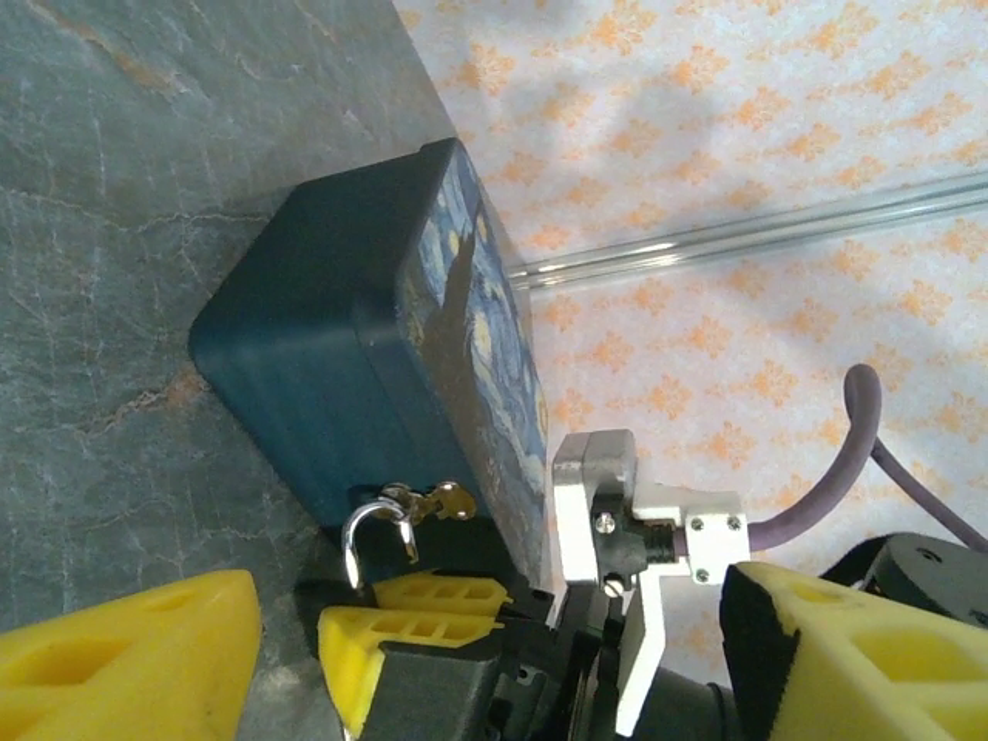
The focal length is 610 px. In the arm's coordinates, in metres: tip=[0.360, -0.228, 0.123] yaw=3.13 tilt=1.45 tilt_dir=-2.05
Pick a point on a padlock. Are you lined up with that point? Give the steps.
Padlock: at (372, 533)
Where the gripper would land, going straight down: left of the image
Gap right in the image ≈ 0.105 m
Gap up in the image ≈ 0.058 m
Image right, in the arm's axes = (cos(yaw), sin(yaw)) = (cos(3.13), sin(3.13)) = (-1.000, 0.012)
Image up, in the arm's axes = (-sin(yaw), cos(yaw)) = (-0.012, -1.000)
Move = gap right × image right + gap up × image up = 0.105 × (-1.000, 0.012) + 0.058 × (-0.012, -1.000) = (-0.106, -0.057) m
Target = tip + move = (0.360, -0.228) + (-0.106, -0.057) = (0.254, -0.285) m
Distance to move = √((-0.106)² + (-0.057)²) = 0.120 m
Lined up (within 0.02 m)? 0.120 ≥ 0.02, so no
